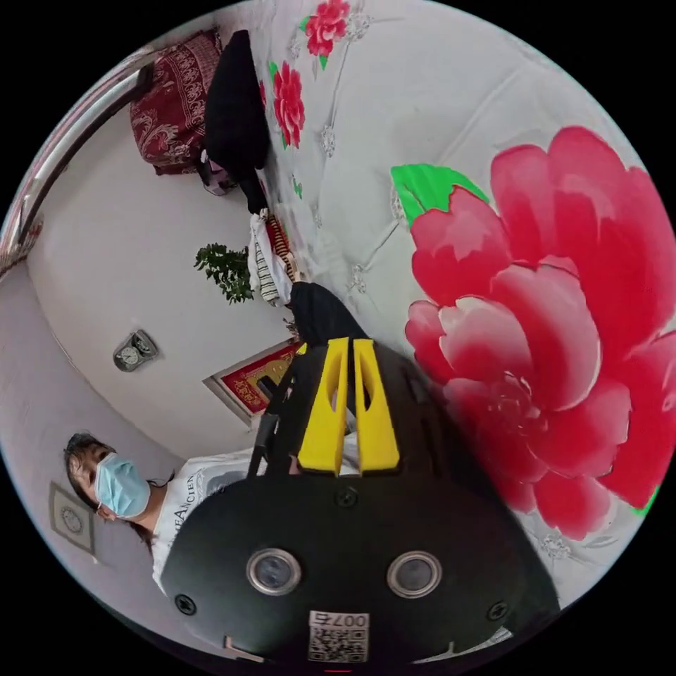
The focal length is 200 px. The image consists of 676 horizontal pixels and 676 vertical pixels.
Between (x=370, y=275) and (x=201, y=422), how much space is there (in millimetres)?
2609

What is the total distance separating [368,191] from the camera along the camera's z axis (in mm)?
116

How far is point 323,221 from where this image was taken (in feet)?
0.741

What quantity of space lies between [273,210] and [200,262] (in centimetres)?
53.7

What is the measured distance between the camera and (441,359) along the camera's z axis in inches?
4.88

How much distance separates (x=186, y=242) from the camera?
1.060 metres

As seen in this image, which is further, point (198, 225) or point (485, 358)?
point (198, 225)

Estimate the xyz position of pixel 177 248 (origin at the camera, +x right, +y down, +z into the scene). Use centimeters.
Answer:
(-113.3, -67.9, 105.3)

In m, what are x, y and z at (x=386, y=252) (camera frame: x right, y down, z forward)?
(0.037, -0.067, 0.135)

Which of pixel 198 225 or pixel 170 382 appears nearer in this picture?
pixel 198 225

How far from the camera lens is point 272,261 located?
2.075ft

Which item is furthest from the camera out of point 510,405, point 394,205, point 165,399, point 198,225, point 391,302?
point 165,399

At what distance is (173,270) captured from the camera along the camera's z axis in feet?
3.648

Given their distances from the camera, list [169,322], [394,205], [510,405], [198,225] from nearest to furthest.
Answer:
1. [510,405]
2. [394,205]
3. [198,225]
4. [169,322]

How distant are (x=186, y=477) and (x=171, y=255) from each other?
1.475 metres

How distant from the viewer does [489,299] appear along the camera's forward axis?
71 mm

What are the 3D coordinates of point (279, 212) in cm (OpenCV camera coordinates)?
(-17.3, -39.9, 51.1)

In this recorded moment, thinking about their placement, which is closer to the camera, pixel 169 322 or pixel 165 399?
pixel 169 322

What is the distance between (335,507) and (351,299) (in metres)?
0.239

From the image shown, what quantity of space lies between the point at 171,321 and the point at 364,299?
175.4 cm

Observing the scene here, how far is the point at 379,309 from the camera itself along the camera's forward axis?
187mm

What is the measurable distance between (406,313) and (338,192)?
5.11 inches

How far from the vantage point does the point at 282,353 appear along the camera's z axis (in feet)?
6.975
